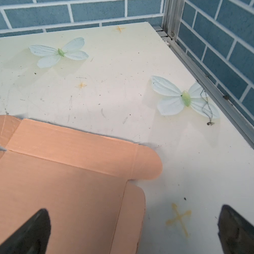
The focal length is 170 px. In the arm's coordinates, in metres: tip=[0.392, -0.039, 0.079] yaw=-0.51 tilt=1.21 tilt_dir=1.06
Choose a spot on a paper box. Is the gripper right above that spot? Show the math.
Paper box: pixel (47, 177)
Spot straight below the gripper: (129, 240)
Error right in the image: about -0.085 m
Error up in the image: about 0.052 m
Image right, in the arm's axes = (cos(yaw), sin(yaw)) = (cos(-0.51), sin(-0.51)) = (0.873, -0.488)
Image up, in the arm's axes = (-sin(yaw), cos(yaw)) = (0.488, 0.873)
Move = error right * image right + error up * image up = -0.085 * (0.873, -0.488) + 0.052 * (0.488, 0.873) = (-0.049, 0.087) m
Goal = tip + move = (0.392, -0.039) + (-0.049, 0.087) = (0.343, 0.048) m
Length of the move = sqrt((-0.049)^2 + 0.087^2) = 0.100 m
Lined up (within 0.02 m)? 0.100 >= 0.02, so no
